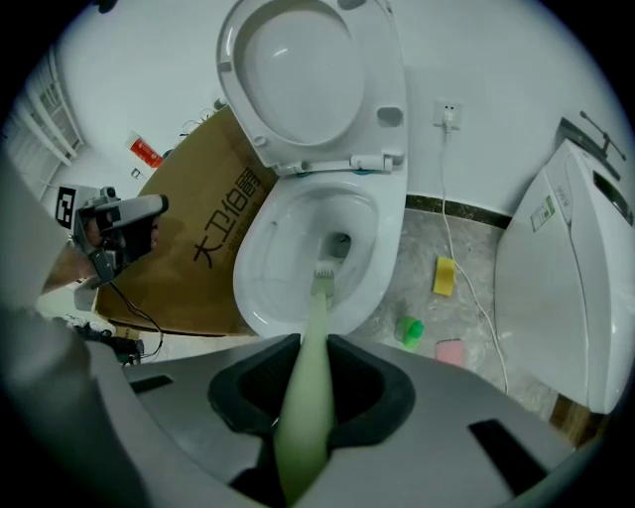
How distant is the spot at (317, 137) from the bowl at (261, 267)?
34 centimeters
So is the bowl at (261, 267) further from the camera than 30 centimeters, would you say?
yes
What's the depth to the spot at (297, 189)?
38 centimeters
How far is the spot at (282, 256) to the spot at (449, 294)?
61 centimeters
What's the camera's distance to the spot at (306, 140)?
29 centimeters
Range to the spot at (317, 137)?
27 centimeters
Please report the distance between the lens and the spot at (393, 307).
51 centimeters
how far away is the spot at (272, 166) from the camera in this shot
37 centimeters
